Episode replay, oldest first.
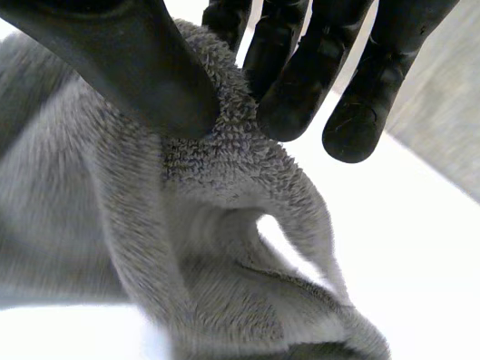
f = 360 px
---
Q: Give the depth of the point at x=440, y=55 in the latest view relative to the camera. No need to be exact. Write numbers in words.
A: sixty centimetres
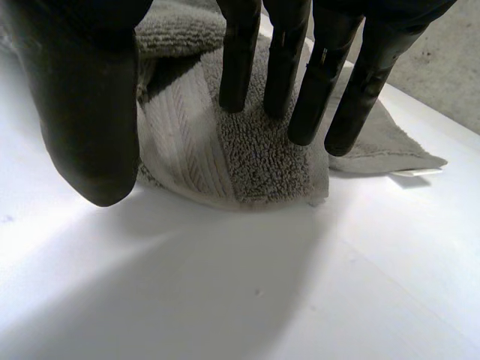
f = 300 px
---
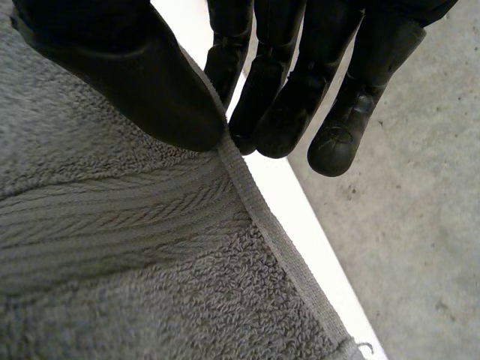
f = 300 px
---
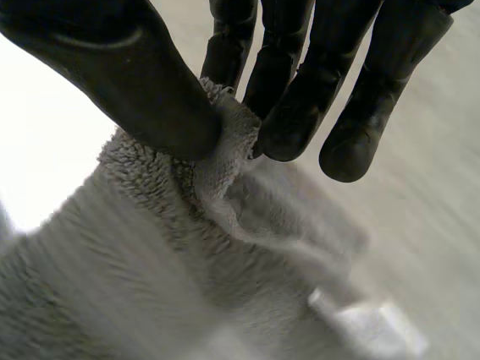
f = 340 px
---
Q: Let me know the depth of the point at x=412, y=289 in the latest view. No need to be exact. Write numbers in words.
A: fifty-two centimetres
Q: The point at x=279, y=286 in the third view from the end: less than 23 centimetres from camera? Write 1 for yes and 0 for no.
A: 1
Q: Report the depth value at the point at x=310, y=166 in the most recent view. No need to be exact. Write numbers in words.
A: fifty-eight centimetres
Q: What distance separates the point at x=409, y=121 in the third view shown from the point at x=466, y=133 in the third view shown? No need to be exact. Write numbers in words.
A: eight centimetres
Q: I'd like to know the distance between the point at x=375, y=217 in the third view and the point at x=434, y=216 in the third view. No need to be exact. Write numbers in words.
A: eight centimetres
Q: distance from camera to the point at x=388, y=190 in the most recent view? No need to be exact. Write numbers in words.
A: fifty-three centimetres
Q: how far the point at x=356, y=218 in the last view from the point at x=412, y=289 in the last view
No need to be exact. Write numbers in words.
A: fourteen centimetres
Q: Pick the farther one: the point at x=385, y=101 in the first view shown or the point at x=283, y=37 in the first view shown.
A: the point at x=283, y=37 in the first view shown
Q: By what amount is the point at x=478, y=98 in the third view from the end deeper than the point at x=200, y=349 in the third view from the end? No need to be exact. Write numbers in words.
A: forty-two centimetres
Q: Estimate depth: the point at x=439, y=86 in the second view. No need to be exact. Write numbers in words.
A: fifty-five centimetres
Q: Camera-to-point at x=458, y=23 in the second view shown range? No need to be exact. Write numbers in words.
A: fifty-one centimetres
